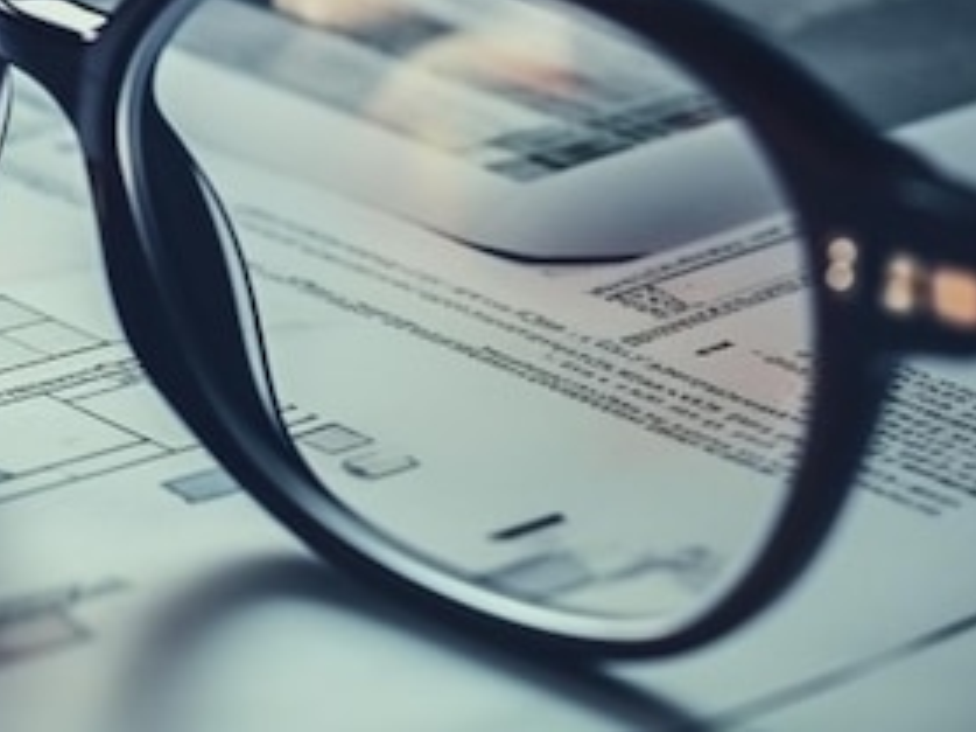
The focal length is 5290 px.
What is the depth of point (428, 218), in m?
0.398
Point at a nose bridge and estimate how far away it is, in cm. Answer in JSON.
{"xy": [33, 26], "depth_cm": 35.8}
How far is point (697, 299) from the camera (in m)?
0.381
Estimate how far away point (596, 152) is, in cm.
40.7
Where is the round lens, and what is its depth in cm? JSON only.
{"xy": [498, 278], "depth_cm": 38.5}
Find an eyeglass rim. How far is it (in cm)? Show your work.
Pixel: (222, 330)
Opposite edges: (103, 92), (865, 443)
Span in pixels = √((865 - 103)² + (443 - 92)²) = 839 px
Physical span ≈ 5.3 cm
Depth = focal length × physical span / span in pixels = 5290 × 5.3 / 839 = 33.4 cm
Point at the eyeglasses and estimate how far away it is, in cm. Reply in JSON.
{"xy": [232, 131], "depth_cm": 40.5}
